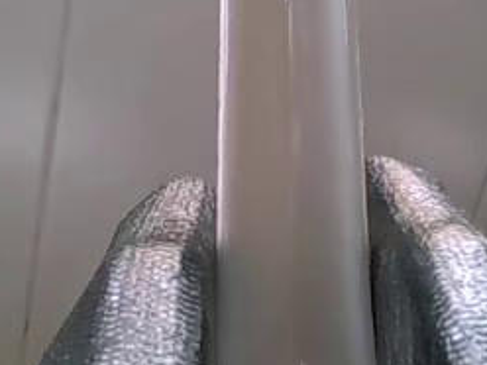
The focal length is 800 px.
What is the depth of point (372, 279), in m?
0.090
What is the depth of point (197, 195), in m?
0.096
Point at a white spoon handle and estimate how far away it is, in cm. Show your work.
Position in the image: (285, 214)
Endpoints: (216, 241), (366, 227)
Span in the image = √((366 - 216)² + (241 - 227)²) = 151 px
Physical span ≈ 1.7 cm
Distance from the camera = focal length × physical span / span in the image = 800 × 1.7 / 151 = 9.0 cm
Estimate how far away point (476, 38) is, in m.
0.331
